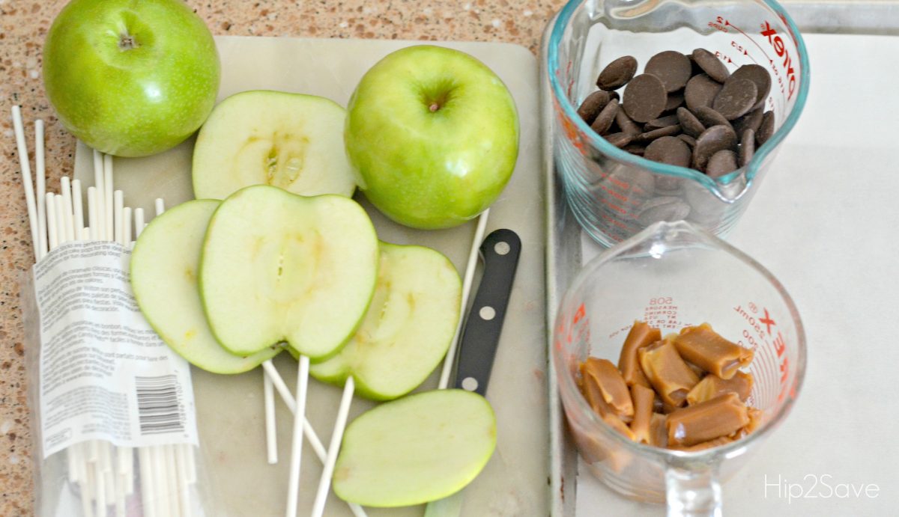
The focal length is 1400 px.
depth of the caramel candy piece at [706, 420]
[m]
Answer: approx. 0.555m
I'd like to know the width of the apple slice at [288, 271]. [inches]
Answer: approx. 3.0in
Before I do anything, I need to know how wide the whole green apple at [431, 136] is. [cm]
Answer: approx. 7.9cm
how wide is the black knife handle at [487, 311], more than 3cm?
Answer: no
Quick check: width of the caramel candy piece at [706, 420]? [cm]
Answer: approx. 1.6cm
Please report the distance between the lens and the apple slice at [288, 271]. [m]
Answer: approx. 0.606m
